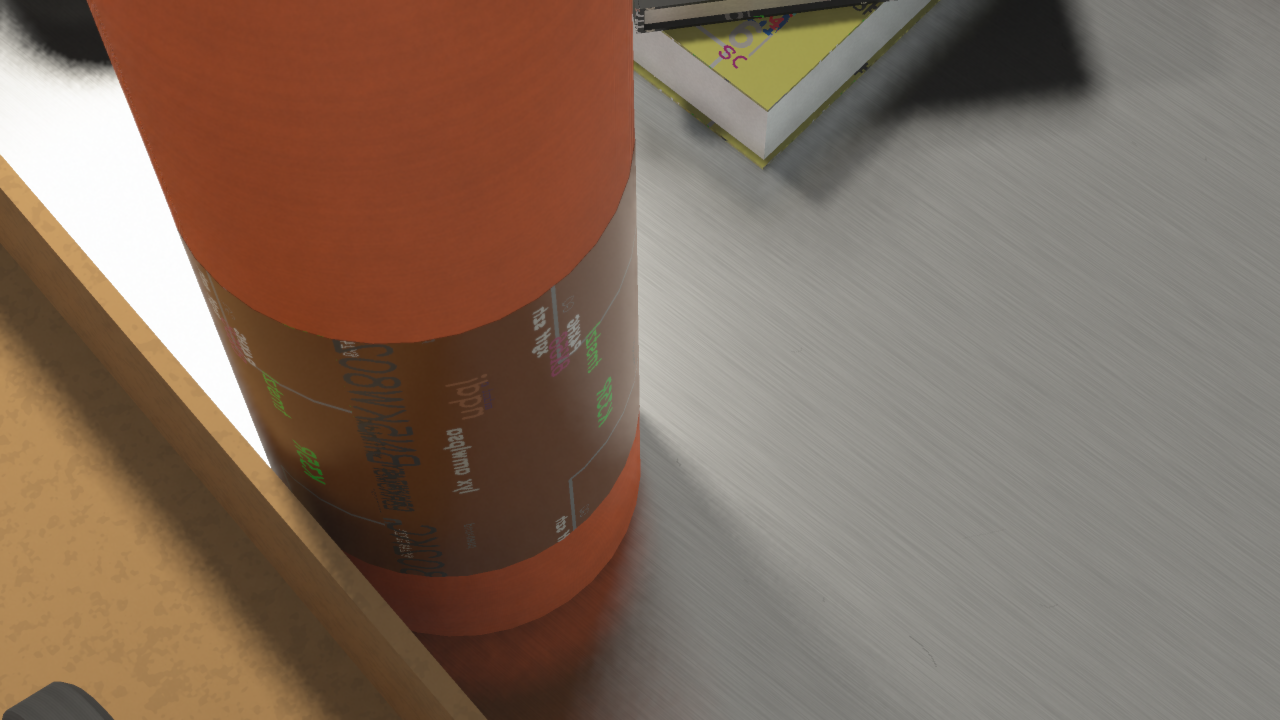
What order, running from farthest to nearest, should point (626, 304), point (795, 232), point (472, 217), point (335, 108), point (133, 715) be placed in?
1. point (795, 232)
2. point (133, 715)
3. point (626, 304)
4. point (472, 217)
5. point (335, 108)

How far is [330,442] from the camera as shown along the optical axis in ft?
1.406

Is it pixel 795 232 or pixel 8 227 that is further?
pixel 795 232

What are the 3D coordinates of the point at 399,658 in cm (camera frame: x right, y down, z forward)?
(-4.9, 6.1, 44.5)

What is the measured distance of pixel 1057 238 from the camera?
57.0cm

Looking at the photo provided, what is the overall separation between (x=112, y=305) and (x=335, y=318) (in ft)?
0.393

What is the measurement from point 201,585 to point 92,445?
4.8cm

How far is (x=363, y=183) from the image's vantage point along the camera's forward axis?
1.099 feet

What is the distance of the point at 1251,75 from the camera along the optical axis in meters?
0.592

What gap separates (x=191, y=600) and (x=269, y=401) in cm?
11.2

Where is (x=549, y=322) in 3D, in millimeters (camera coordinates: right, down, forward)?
(-17, -7, 398)

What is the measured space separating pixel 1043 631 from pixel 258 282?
233 mm

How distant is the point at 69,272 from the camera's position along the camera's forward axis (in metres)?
0.487

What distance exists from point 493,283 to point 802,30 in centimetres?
21.5

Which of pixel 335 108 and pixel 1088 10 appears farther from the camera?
pixel 1088 10

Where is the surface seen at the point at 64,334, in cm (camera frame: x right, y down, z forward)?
(-14.7, -0.7, 55.6)

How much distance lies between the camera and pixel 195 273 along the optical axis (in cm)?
40.7

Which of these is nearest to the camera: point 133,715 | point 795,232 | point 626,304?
point 626,304

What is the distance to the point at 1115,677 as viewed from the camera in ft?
1.694

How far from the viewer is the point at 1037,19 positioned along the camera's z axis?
1.971ft

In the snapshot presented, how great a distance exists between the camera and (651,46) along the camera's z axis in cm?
58.1

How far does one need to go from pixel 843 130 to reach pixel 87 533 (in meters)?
0.223

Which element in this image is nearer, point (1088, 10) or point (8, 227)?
point (8, 227)
